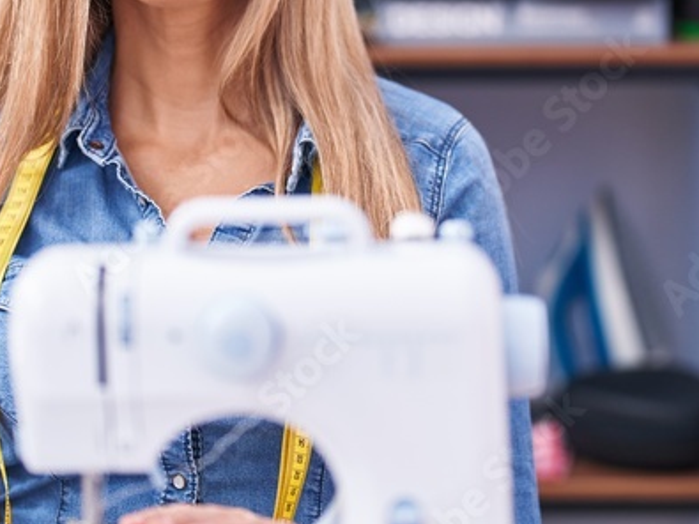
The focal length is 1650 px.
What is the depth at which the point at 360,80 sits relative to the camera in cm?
151

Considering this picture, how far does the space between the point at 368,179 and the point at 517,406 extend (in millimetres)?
237

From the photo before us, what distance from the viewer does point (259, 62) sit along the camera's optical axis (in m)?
1.52

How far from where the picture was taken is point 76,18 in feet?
4.80

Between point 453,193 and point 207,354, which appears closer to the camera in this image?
point 207,354

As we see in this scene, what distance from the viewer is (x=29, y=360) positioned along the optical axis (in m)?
1.02

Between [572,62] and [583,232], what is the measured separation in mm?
439

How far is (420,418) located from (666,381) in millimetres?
1533

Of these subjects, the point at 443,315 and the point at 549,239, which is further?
the point at 549,239

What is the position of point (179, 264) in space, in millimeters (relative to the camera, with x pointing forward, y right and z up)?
(1012, -104, -1)

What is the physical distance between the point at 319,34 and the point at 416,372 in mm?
568

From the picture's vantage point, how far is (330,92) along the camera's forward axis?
4.90 feet

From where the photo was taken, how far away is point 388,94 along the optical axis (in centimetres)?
159

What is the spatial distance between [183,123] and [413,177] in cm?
22

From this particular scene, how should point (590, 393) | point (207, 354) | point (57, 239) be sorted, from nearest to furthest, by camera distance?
point (207, 354)
point (57, 239)
point (590, 393)

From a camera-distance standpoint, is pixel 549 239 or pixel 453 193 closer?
pixel 453 193

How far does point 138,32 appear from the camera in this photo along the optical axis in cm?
154

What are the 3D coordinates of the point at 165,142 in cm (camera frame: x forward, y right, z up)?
(154, -17, 11)

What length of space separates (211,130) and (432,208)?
22 cm

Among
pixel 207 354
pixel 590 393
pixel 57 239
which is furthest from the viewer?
pixel 590 393

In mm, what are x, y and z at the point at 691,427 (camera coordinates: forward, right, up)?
(2364, 485, -235)

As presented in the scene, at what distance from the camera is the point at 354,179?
1.46 m

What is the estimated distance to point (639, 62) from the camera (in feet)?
7.49
